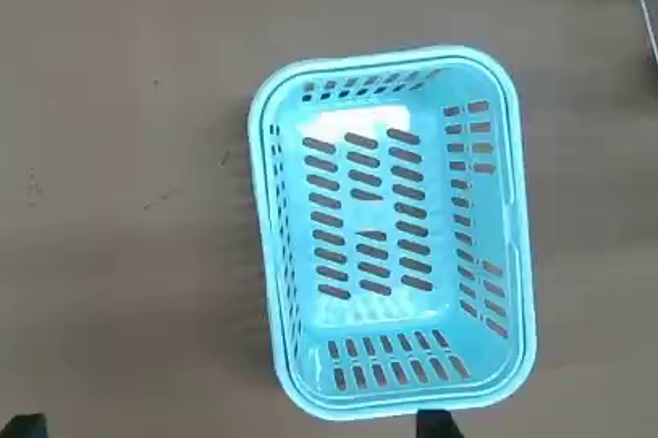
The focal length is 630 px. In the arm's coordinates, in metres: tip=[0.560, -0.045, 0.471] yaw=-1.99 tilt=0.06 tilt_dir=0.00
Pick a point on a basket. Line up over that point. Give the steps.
Basket: at (392, 65)
Where the gripper would land: (272, 243)
Error right in the picture ≈ 0.089 m
Error up in the picture ≈ 0.130 m
Picture right, in the arm's axes = (cos(yaw), sin(yaw)) = (cos(-1.99), sin(-1.99)) = (-0.407, -0.913)
Picture up, in the arm's axes = (-sin(yaw), cos(yaw)) = (0.913, -0.407)
Move = error right × picture right + error up × picture up = 0.089 × (-0.407, -0.913) + 0.130 × (0.913, -0.407) = (0.082, -0.134) m
Target = tip + move = (0.560, -0.045) + (0.082, -0.134) = (0.642, -0.179) m
Length of the move = √(0.082² + (-0.134)²) = 0.157 m
Lined up before moving (within 0.02 m)? 0.157 ≥ 0.02, so no
